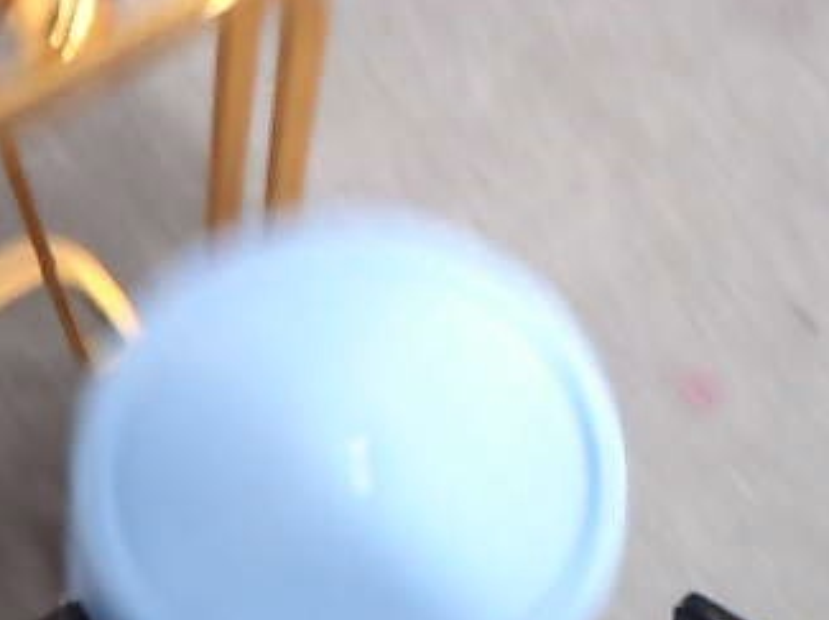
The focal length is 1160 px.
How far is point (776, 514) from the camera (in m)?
0.28
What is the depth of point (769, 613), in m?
0.28
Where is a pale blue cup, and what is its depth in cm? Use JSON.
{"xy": [350, 452], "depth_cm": 11.8}
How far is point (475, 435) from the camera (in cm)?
12.1
